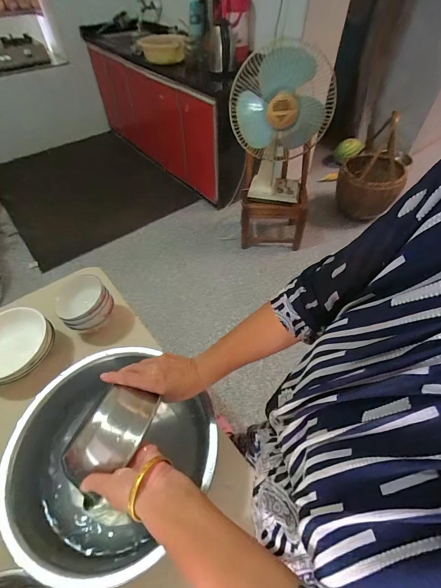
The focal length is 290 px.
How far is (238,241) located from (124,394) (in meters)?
1.382

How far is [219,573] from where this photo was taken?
240 millimetres

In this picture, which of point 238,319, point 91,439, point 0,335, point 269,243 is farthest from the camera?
point 269,243

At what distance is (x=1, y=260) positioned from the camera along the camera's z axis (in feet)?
5.041

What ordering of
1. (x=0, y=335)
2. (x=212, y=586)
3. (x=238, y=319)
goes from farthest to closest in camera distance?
(x=238, y=319) > (x=0, y=335) > (x=212, y=586)

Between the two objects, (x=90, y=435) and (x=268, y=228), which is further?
(x=268, y=228)

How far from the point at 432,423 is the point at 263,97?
1300 millimetres

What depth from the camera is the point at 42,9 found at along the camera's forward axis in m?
1.823

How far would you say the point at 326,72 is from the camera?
3.716ft

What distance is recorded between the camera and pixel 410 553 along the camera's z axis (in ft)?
0.514

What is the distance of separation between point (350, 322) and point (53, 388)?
52.5 centimetres

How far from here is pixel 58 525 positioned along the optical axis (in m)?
0.448

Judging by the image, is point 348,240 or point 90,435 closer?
point 90,435

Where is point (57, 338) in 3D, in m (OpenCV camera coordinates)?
(-0.415, 0.115, 0.732)

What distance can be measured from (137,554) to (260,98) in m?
1.392

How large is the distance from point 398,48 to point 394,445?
2797 millimetres

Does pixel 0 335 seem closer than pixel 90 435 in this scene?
No

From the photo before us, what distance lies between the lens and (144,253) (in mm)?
1689

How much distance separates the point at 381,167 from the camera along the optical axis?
4.903 ft

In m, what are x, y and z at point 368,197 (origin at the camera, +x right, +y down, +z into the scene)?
(0.864, -0.564, 1.674)

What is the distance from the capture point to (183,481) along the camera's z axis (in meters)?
0.316

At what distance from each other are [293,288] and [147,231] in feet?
5.005

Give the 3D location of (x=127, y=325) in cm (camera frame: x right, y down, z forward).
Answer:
(-23.7, 8.0, 73.4)
